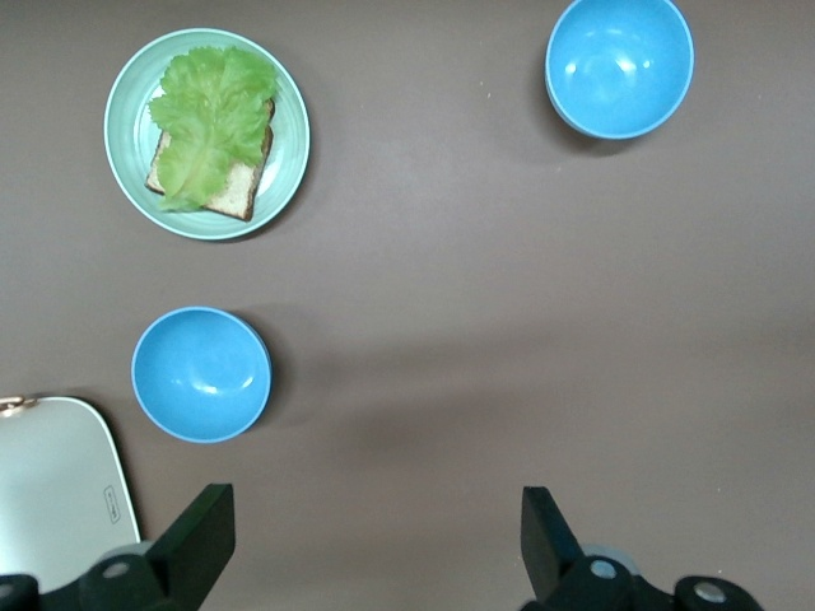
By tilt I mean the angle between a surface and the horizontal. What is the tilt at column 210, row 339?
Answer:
About 23 deg
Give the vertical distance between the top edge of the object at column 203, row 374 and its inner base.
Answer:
About 1.6 inches
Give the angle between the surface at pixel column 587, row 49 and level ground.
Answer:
About 18 deg
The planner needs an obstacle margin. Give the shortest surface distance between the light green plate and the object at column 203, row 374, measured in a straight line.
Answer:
About 2.6 inches
